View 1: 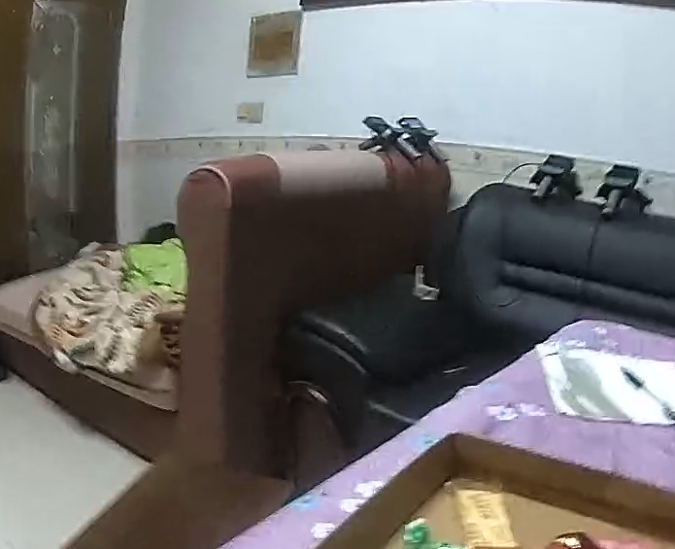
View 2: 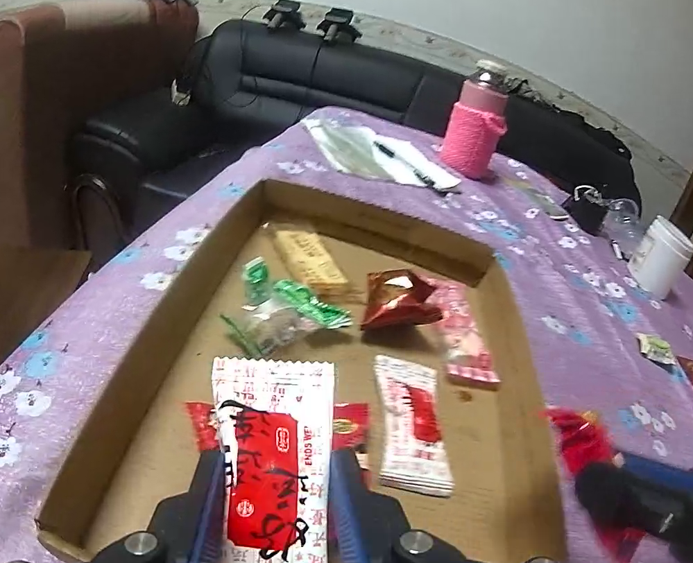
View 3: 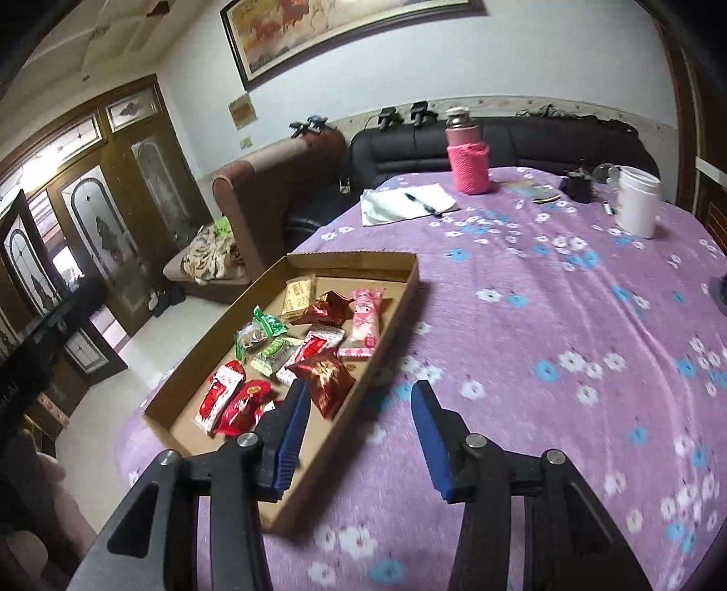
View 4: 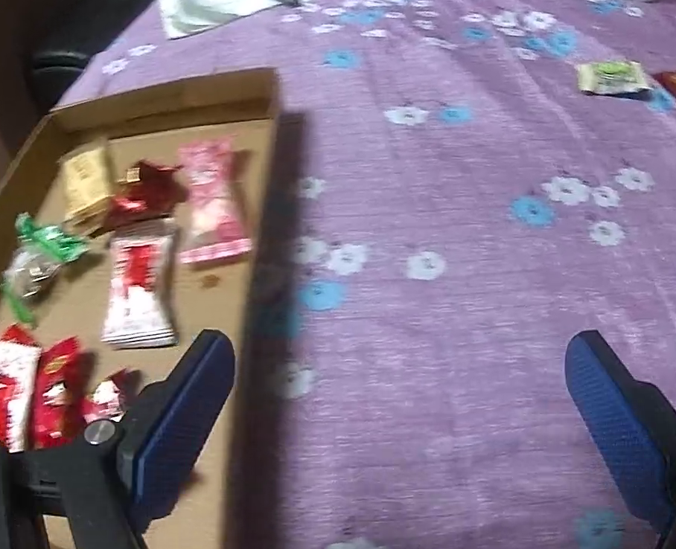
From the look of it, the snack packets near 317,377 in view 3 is 22 cm from the camera.
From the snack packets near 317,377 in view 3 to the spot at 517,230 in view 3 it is 36 cm.
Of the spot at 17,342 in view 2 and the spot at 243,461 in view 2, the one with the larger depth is the spot at 17,342 in view 2.
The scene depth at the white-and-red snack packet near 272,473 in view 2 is 11 cm.
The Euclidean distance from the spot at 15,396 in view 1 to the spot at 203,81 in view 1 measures 168 cm.
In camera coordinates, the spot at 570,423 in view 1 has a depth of 52 cm.
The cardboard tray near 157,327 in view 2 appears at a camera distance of 19 cm.
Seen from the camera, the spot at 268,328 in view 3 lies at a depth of 30 cm.
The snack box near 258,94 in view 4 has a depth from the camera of 29 cm.
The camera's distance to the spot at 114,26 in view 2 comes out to 104 cm.
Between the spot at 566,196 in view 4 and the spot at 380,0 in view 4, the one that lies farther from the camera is the spot at 380,0 in view 4.
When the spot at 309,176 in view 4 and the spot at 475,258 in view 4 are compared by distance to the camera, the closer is the spot at 475,258 in view 4.
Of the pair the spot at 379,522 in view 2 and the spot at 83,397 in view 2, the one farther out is the spot at 83,397 in view 2.
